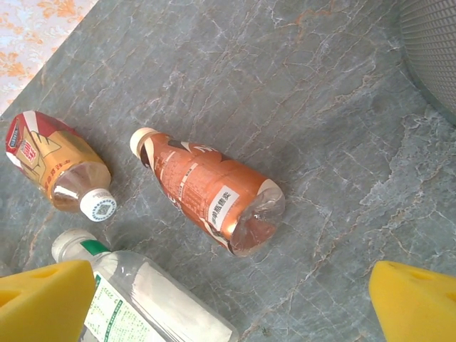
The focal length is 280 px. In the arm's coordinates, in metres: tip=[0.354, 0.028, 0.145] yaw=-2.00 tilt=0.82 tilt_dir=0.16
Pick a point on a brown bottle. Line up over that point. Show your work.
Brown bottle: pixel (207, 196)
Where the gripper would land: (322, 247)
Gap right in the image ≈ -0.055 m
Gap up in the image ≈ 0.034 m
Image right, in the arm's axes = (cos(yaw), sin(yaw)) = (cos(-2.00), sin(-2.00)) = (-0.416, -0.909)
Image up, in the arm's axes = (-sin(yaw), cos(yaw)) = (0.909, -0.416)
Move = gap right × image right + gap up × image up = -0.055 × (-0.416, -0.909) + 0.034 × (0.909, -0.416) = (0.054, 0.036) m
Target = tip + move = (0.354, 0.028) + (0.054, 0.036) = (0.408, 0.064) m
Distance to move = √(0.054² + 0.036²) = 0.065 m
Lined up before the move (within 0.02 m)? 0.065 ≥ 0.02, so no
